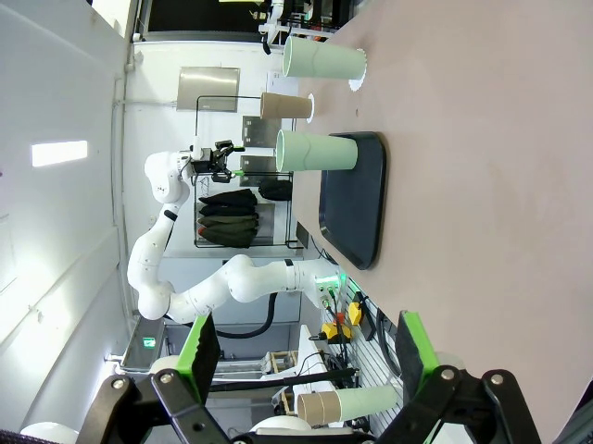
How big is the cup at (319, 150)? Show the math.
Real size ≈ 17.0 cm
Edges: (276, 150), (357, 150)
Apparent size = 357 - 276 = 81 px
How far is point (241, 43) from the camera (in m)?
3.956
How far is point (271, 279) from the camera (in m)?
1.102
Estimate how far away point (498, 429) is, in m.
0.073
